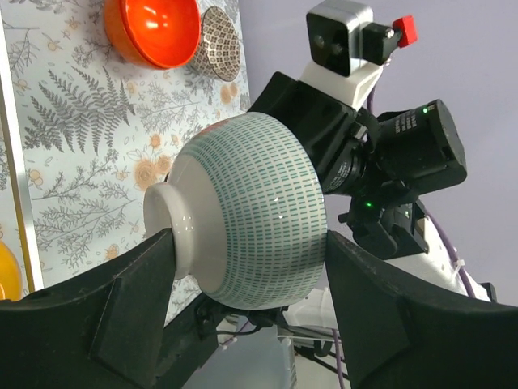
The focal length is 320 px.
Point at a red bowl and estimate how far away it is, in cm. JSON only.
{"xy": [163, 27], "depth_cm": 40.9}
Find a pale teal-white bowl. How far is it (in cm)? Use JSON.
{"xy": [239, 200], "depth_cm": 13.3}
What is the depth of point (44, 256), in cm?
32.9
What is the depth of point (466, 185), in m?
0.659
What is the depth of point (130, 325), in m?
0.094
